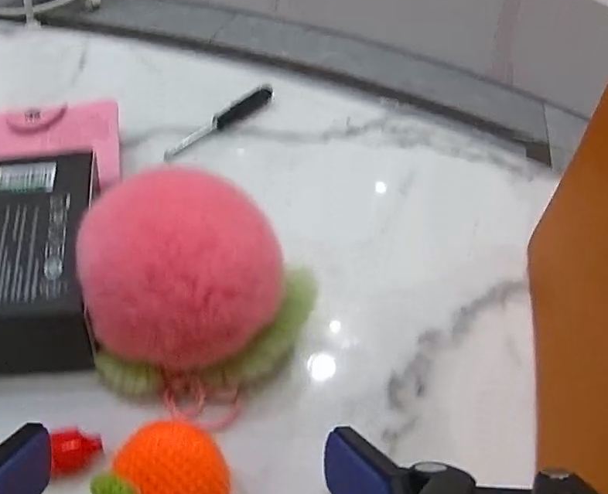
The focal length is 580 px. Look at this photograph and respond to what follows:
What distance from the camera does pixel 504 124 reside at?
3.905 feet

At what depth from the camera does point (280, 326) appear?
224mm

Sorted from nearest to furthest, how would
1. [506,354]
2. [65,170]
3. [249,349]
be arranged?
[249,349], [65,170], [506,354]

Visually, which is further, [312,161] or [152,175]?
[312,161]

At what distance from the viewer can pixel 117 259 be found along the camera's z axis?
19.0cm

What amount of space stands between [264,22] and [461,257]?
1.186 metres

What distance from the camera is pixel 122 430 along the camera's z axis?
0.697 feet

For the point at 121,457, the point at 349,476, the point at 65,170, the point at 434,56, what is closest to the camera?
the point at 349,476

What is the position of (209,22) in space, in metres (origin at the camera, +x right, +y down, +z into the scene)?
(-0.209, -0.547, 1.320)

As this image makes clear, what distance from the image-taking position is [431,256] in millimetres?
306

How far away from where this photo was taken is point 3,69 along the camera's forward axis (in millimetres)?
383

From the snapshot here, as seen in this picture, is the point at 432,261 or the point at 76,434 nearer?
the point at 76,434

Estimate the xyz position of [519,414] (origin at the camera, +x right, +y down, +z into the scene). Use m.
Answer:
(0.102, 0.074, 0.248)

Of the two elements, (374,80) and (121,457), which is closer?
(121,457)

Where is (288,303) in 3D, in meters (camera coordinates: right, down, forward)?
(-0.006, 0.022, 0.228)

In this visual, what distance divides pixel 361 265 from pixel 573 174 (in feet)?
0.402

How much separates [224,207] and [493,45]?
49.16 inches

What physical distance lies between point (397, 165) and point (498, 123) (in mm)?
935

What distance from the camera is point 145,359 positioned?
0.666 ft

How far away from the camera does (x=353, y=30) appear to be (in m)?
1.341

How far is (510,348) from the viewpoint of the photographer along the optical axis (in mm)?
273

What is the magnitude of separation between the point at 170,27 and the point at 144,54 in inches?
37.99

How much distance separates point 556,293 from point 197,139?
220 mm
